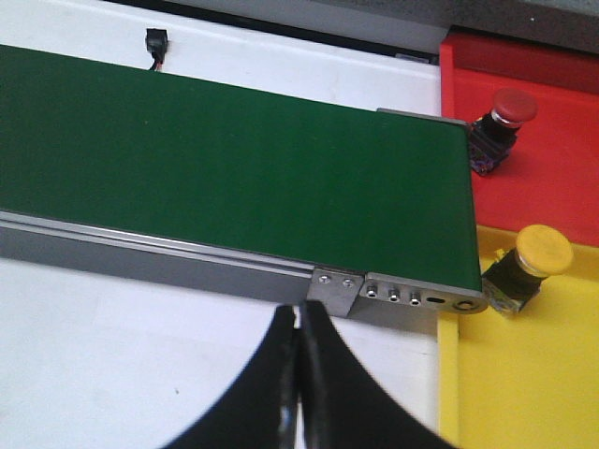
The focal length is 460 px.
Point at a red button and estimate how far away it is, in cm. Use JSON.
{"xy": [515, 105], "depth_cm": 38.4}
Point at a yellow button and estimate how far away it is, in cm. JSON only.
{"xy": [546, 253], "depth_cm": 30.7}
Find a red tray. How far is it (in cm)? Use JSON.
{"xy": [546, 184], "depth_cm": 44.1}
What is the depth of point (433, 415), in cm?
31.5
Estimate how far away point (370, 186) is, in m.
0.333
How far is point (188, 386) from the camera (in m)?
0.311
